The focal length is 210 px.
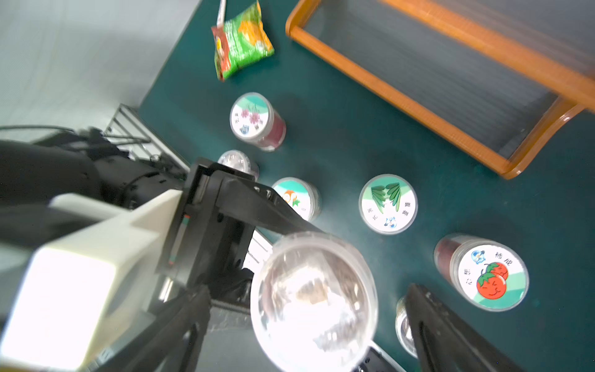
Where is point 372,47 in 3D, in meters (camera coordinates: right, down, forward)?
(0.139, -0.256, 0.430)

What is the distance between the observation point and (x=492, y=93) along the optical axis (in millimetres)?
368

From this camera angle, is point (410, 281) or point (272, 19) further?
point (272, 19)

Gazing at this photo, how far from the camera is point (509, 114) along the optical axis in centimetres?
35.8

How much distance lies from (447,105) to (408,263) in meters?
0.279

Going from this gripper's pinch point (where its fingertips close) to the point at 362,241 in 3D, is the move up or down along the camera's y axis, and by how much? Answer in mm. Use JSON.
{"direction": "down", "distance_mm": 58}

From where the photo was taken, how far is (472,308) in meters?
0.347

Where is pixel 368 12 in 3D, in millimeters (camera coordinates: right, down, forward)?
(135, -330, 439)

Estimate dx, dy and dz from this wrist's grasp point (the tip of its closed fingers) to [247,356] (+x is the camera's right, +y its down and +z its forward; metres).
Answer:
(-0.119, 0.287, 0.333)

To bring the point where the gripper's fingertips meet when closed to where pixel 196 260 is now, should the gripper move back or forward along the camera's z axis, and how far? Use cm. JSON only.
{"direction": "forward", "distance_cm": 3.2}

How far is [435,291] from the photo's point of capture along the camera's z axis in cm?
36.3

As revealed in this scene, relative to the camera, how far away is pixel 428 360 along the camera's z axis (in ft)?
0.268

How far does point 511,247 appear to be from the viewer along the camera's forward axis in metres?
0.342

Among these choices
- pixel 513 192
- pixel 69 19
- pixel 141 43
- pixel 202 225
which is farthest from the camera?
pixel 141 43

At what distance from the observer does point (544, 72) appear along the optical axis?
0.727 ft

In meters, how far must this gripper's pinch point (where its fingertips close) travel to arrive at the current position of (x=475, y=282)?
0.304

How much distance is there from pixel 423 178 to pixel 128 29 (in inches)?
28.96

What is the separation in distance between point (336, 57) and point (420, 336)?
0.448 meters

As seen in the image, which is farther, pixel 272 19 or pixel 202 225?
pixel 272 19

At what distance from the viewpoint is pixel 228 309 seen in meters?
0.126

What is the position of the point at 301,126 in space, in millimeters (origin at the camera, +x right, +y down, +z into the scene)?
(-7, -110, 454)

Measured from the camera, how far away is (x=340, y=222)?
414 mm

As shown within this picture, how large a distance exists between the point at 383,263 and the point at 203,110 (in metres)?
0.521

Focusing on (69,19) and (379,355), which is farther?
(69,19)

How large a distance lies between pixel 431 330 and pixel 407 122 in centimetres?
38.8

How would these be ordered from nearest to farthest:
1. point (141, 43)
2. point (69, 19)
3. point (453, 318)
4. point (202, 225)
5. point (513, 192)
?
point (453, 318), point (202, 225), point (513, 192), point (69, 19), point (141, 43)

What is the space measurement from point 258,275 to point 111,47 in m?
0.684
